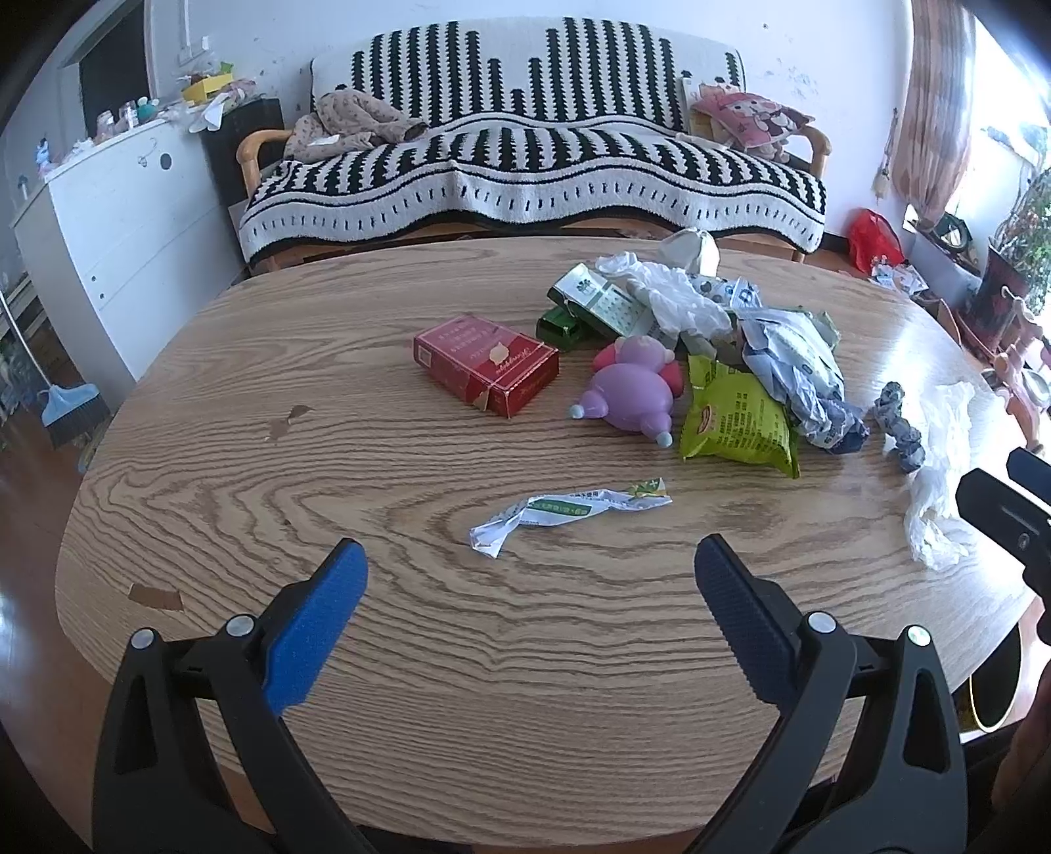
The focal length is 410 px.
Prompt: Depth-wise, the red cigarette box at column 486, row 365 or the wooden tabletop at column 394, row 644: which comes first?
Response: the wooden tabletop

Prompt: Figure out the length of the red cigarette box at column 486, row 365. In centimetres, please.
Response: 9.9 centimetres

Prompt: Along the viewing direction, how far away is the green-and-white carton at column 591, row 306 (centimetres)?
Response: 28.2 centimetres

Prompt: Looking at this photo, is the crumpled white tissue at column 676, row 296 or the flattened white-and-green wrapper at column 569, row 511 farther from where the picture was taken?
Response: the crumpled white tissue

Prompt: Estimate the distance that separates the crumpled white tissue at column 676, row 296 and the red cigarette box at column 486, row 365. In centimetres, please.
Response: 15.8 centimetres

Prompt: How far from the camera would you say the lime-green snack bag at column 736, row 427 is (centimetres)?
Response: 21.1 centimetres

